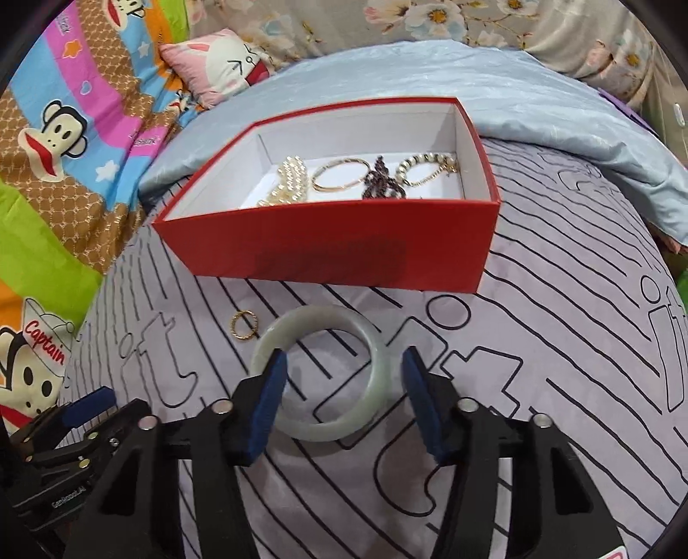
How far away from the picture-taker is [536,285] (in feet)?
0.443

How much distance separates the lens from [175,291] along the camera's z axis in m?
0.206

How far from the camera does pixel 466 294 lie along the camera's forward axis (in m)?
0.145

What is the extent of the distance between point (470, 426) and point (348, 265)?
4.19 inches

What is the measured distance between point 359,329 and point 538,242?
14.2 cm

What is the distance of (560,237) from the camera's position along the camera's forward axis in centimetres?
14.8

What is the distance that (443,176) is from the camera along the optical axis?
0.708 feet

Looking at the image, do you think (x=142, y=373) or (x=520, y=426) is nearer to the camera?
(x=520, y=426)

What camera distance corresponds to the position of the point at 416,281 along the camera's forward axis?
0.483 feet

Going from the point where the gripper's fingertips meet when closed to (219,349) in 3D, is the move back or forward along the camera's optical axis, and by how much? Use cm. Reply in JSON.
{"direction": "forward", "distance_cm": 3.3}

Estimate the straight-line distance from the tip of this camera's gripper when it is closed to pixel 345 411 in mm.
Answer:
26

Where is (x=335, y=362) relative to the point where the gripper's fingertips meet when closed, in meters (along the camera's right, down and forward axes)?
(-0.007, 0.004, 0.014)

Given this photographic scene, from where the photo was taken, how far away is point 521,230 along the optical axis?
0.161m

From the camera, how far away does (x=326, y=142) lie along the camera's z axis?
0.871ft

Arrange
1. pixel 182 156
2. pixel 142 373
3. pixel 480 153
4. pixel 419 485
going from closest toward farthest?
pixel 419 485 → pixel 480 153 → pixel 142 373 → pixel 182 156

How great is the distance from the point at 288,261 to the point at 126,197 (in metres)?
0.456

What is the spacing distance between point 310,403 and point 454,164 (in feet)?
0.759

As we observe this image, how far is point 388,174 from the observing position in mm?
221

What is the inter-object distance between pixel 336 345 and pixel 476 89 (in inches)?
17.33

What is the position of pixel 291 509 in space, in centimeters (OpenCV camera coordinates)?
(-2.7, 11.1, 9.8)

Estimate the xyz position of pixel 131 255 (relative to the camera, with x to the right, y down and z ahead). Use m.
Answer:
(-0.288, -0.045, 0.271)

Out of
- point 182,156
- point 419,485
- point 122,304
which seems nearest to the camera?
point 419,485

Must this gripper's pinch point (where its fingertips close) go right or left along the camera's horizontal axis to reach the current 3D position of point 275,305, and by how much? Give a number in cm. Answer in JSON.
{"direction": "left", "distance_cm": 4.7}

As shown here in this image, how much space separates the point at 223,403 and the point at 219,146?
15.23 inches

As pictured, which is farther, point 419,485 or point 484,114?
point 484,114

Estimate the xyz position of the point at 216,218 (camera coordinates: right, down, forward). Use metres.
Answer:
(-0.074, -0.041, 0.137)

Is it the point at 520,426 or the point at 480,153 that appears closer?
the point at 520,426
